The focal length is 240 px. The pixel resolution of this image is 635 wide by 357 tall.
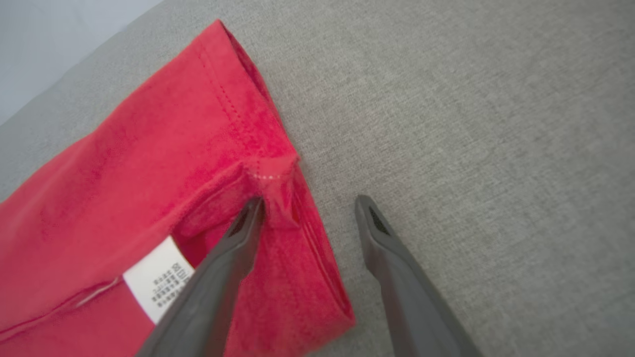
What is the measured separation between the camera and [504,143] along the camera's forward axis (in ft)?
0.299

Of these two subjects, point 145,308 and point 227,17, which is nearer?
point 145,308

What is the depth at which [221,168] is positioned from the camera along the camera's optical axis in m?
0.108

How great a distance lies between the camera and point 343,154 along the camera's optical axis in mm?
108

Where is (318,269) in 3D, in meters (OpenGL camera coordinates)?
(0.000, -0.028, -0.095)

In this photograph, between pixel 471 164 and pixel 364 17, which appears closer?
pixel 471 164

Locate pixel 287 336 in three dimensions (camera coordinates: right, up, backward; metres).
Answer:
(-0.012, -0.053, -0.093)

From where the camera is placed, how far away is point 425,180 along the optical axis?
95mm

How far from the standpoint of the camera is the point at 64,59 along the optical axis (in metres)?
0.371

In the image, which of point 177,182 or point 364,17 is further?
point 364,17

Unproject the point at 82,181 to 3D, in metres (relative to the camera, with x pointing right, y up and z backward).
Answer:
(-0.120, 0.008, -0.120)

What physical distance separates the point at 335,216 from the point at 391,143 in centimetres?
4.0

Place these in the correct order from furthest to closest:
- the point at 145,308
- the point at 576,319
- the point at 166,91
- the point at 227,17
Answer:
the point at 227,17 → the point at 166,91 → the point at 145,308 → the point at 576,319

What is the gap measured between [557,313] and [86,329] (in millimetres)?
194

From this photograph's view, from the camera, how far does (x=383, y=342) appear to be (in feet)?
0.271

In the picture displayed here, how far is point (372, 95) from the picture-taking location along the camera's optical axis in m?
0.114

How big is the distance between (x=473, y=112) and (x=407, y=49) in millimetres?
47

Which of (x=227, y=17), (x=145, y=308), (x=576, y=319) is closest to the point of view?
(x=576, y=319)

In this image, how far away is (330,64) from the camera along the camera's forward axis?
0.128m

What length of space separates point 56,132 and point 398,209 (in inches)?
10.71

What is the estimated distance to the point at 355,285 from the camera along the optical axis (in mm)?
91

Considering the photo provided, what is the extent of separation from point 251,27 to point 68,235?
0.533ft

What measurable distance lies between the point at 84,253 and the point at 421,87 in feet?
0.587
